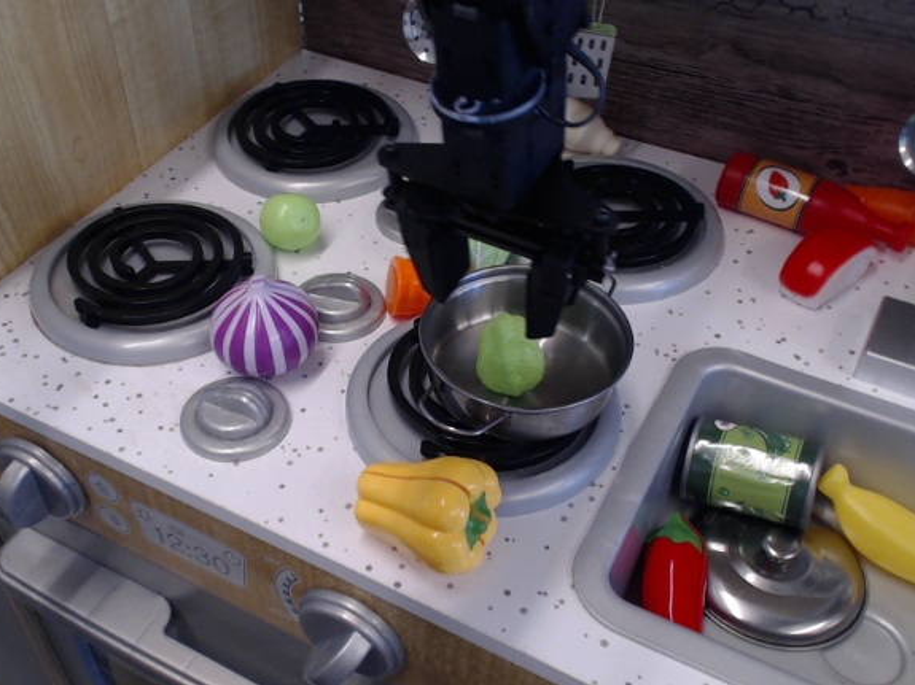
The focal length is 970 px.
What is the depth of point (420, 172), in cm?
38.2
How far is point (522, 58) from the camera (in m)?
0.319
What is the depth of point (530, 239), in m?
0.380
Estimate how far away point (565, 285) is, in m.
0.376
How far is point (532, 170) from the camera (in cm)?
36.6
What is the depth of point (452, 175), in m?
0.364
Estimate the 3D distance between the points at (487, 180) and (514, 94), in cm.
3.8
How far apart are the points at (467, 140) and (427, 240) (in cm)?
6.4
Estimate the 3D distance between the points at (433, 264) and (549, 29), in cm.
12.9
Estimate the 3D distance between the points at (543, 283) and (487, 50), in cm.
9.8
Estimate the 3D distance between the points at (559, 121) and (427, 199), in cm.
6.2
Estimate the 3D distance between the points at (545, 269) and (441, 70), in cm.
8.5
